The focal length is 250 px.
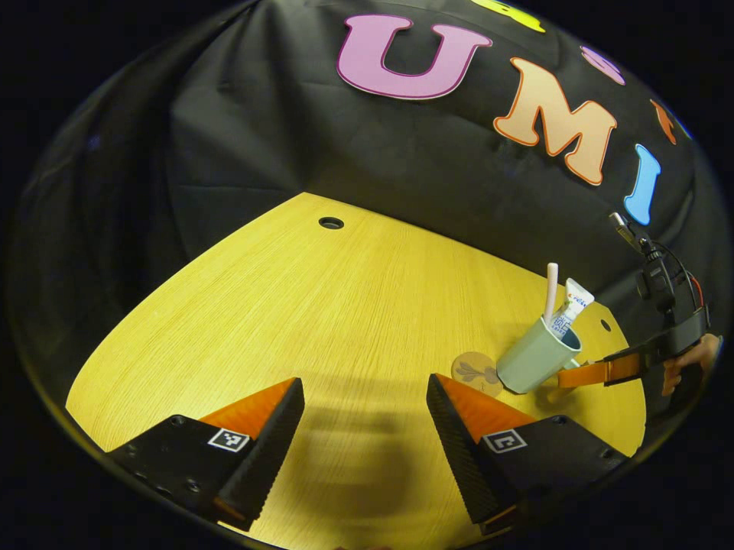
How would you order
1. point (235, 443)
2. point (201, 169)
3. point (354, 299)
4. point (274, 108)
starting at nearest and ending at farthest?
point (235, 443) < point (354, 299) < point (274, 108) < point (201, 169)

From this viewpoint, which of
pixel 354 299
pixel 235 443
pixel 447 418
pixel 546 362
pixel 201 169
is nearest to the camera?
pixel 235 443

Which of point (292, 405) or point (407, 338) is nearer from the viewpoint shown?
point (292, 405)

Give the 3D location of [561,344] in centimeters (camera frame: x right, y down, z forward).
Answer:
(21.1, 8.4, 19.3)

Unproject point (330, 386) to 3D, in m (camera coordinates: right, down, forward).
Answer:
(-0.035, 0.123, 0.212)

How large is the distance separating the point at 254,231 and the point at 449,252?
1.350 feet

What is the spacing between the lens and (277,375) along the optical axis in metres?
0.206

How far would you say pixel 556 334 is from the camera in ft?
0.711

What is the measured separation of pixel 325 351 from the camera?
246mm

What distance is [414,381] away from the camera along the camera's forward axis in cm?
24.1

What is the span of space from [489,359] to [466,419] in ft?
0.810

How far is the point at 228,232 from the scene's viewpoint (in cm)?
60.8

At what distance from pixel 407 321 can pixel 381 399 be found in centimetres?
13.2

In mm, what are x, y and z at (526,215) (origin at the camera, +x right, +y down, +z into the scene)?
(391, -169, 494)

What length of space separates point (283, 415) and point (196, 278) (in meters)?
0.263

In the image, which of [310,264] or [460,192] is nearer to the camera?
[310,264]

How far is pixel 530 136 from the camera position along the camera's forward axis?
359mm

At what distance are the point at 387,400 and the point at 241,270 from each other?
261mm

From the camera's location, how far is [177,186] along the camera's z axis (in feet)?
1.641

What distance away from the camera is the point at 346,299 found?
32.1cm

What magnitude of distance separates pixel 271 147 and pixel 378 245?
37.1 centimetres

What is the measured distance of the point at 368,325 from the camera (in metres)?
0.294

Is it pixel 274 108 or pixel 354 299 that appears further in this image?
pixel 274 108
